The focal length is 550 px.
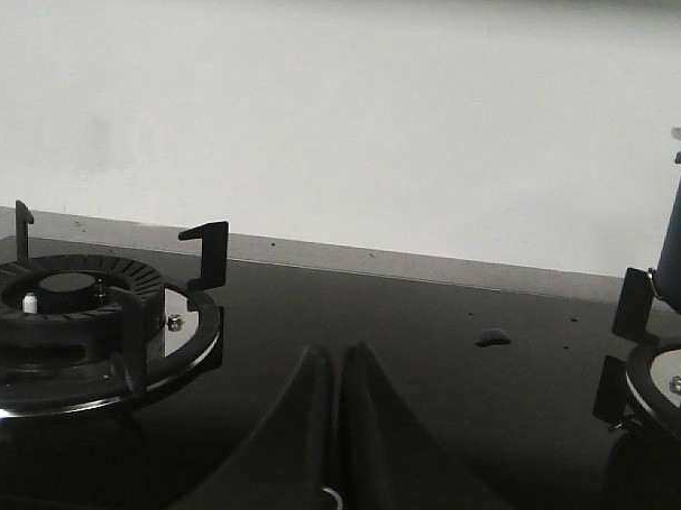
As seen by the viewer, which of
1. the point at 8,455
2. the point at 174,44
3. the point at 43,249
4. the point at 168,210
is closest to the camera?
the point at 8,455

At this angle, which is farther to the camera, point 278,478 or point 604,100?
point 604,100

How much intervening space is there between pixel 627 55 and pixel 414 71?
19.6 cm

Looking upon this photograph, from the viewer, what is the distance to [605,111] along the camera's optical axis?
0.528m

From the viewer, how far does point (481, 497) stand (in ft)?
0.220

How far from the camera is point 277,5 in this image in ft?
1.706

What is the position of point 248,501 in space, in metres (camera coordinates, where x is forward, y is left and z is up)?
(0.064, 0.010, -0.028)

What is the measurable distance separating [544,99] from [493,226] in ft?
0.442

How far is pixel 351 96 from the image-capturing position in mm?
543

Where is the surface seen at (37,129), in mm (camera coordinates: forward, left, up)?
(589, 323, 134)

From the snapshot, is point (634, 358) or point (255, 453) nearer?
point (255, 453)

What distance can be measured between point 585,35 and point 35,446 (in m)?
0.530

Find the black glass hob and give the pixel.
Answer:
(406,351)

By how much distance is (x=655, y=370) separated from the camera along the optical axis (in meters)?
0.360

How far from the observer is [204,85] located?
554 mm

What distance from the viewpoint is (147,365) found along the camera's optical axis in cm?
31.1

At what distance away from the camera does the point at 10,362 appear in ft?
0.983

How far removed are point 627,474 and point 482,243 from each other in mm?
328
